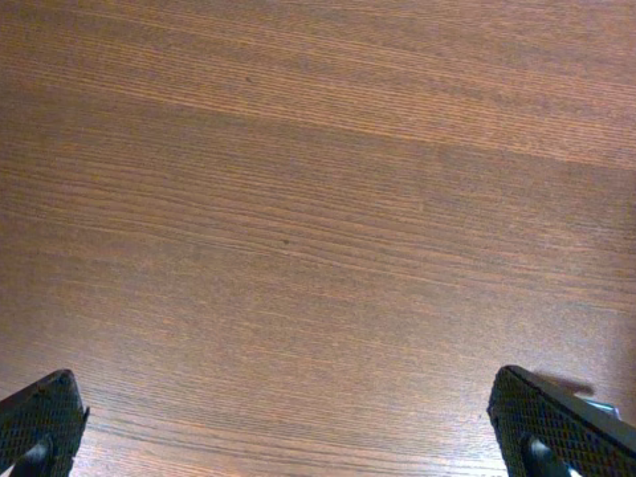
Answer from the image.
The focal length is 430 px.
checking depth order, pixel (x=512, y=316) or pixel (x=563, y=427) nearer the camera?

I'd say pixel (x=563, y=427).

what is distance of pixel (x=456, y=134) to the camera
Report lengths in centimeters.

Around 32.4 cm.

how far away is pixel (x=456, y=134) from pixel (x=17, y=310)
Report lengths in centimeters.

Around 36.6 cm.

